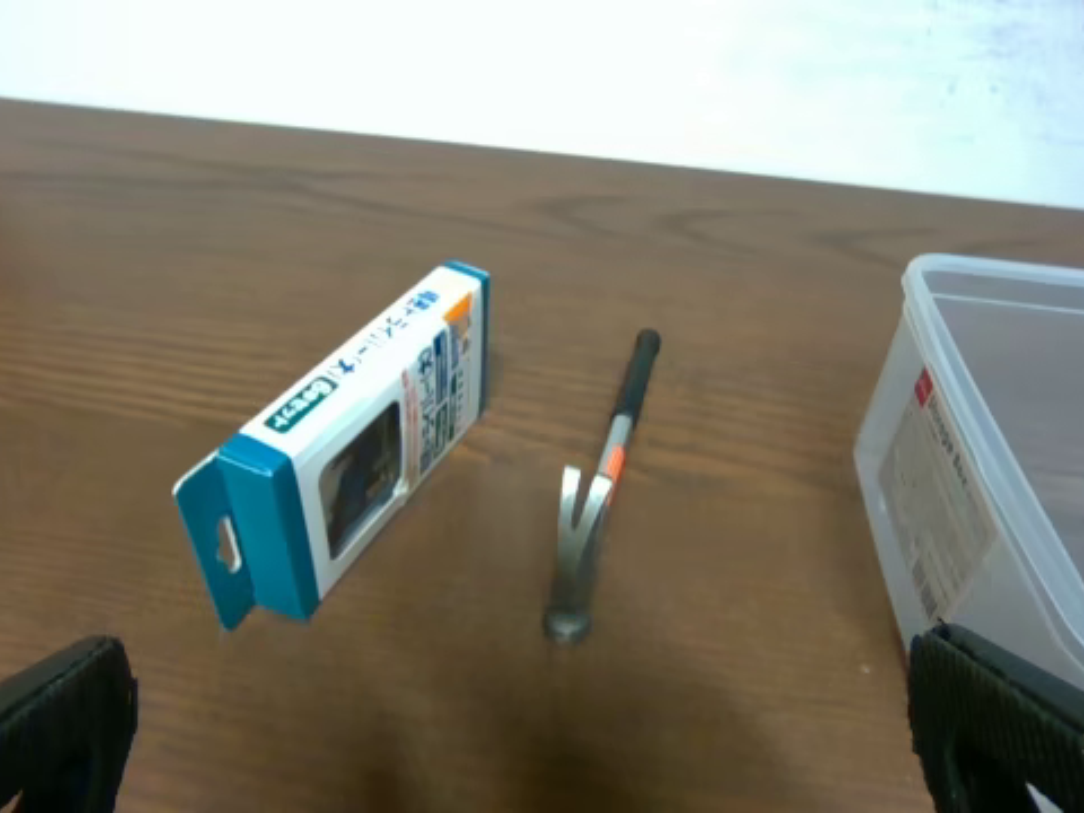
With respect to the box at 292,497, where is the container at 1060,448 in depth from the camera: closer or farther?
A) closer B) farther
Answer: B
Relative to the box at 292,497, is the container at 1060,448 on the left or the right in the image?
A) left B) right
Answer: B
